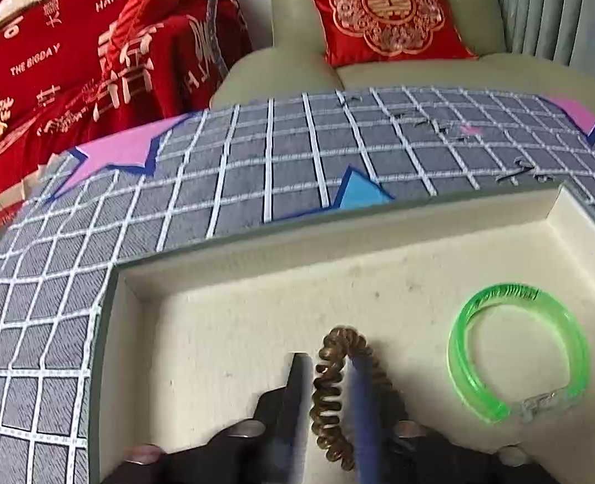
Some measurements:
**Question:** The point at [472, 173] is it farther from camera than the shallow cream tray @ [228, 273]?
**Answer:** yes

**Question:** The point at [301, 209] is it farther from camera than the point at [239, 4]?
**Answer:** no

**Question:** The point at [227, 219] is it farther from camera than the point at [157, 72]?
**Answer:** no

**Question:** The point at [192, 166] is it farther from camera than the point at [421, 38]?
**Answer:** no

